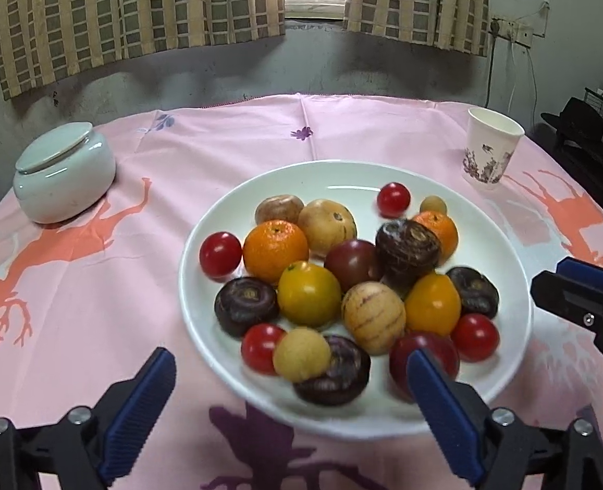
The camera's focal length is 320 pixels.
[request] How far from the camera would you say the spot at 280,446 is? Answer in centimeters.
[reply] 14.9 centimeters
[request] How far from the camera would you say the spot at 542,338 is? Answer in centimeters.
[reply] 19.3 centimeters
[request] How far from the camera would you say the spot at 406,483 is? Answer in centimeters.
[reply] 13.2 centimeters
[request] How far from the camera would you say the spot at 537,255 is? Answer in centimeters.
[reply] 25.6 centimeters
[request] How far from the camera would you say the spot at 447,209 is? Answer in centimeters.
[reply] 27.7 centimeters
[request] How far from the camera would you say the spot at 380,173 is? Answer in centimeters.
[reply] 30.5 centimeters
